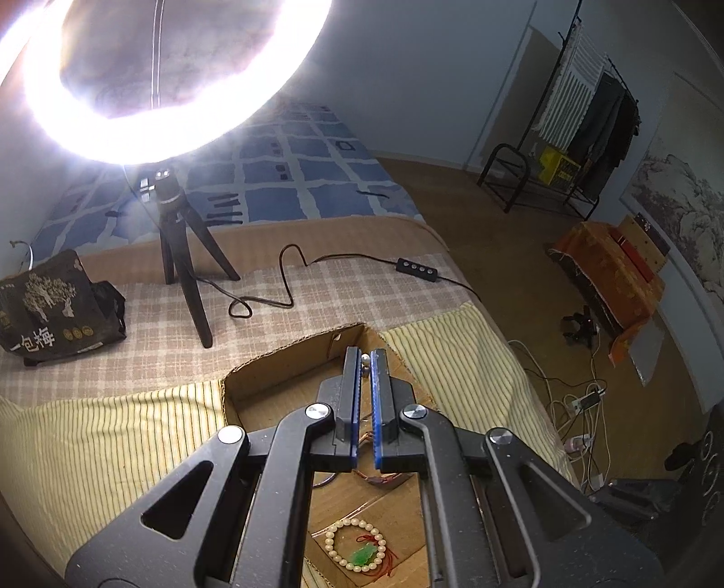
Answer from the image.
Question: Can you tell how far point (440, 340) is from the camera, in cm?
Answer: Depth: 37.1 cm.

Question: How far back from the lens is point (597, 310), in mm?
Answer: 1143 mm from the camera.

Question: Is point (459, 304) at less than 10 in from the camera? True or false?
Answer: False.

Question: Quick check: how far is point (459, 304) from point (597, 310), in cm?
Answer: It comes to 135.1 cm.

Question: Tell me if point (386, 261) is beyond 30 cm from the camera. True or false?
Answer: True.

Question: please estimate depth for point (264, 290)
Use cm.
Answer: That's 36.9 cm.

